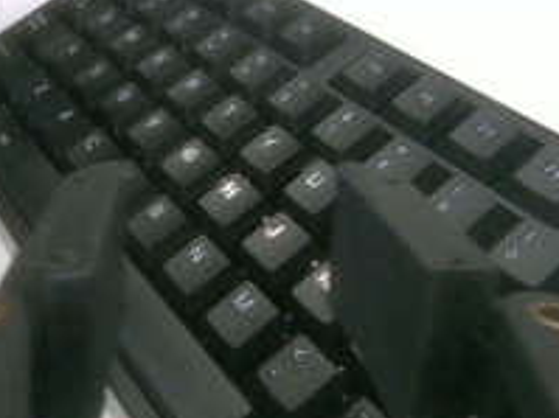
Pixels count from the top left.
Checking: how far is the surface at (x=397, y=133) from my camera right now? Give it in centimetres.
approx. 17.2 centimetres
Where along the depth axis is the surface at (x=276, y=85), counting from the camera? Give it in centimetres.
approx. 19.4 centimetres
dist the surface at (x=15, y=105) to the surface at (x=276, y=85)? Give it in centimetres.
approx. 9.4 centimetres
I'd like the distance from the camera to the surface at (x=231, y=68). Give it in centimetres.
approx. 20.2 centimetres
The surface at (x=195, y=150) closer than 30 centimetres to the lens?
yes
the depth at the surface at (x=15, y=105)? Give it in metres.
approx. 0.206 metres
